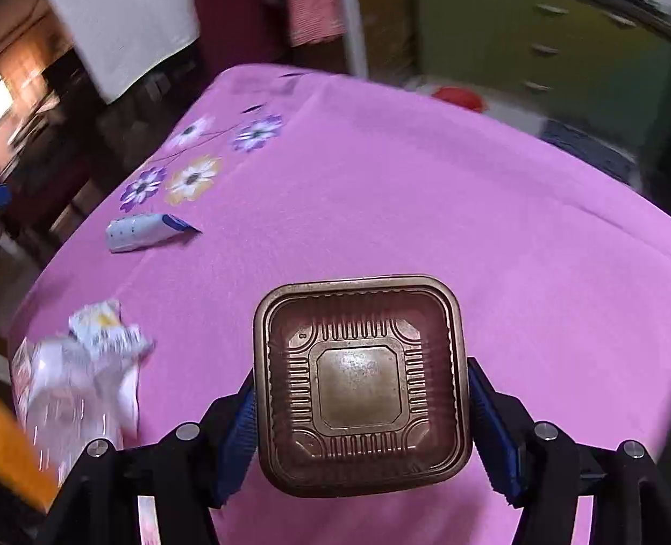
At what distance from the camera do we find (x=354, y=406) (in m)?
0.098

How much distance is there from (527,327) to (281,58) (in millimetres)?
1486

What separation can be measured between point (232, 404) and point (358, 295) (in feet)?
0.176

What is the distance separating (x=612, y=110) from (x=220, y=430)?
1.804m

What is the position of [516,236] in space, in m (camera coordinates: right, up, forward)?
(0.128, 0.026, 0.210)

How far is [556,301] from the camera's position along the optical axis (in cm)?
18.0

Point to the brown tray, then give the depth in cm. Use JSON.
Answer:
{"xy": [363, 386], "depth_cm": 10.0}

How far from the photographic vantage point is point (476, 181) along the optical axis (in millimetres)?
240

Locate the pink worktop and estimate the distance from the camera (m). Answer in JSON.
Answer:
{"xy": [418, 188], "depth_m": 0.249}

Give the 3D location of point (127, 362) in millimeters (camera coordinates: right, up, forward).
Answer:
(-155, -64, 204)

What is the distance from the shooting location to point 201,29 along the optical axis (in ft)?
2.761

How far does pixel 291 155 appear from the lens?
304 millimetres

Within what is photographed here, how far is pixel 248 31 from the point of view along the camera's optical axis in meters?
1.008

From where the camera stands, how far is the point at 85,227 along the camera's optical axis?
13.32 inches

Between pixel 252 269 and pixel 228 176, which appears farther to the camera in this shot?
pixel 228 176

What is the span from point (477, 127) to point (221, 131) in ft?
0.946

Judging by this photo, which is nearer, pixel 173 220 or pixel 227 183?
pixel 173 220

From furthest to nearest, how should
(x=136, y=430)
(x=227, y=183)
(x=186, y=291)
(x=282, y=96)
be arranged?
(x=282, y=96) → (x=227, y=183) → (x=186, y=291) → (x=136, y=430)

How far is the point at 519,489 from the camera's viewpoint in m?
0.056
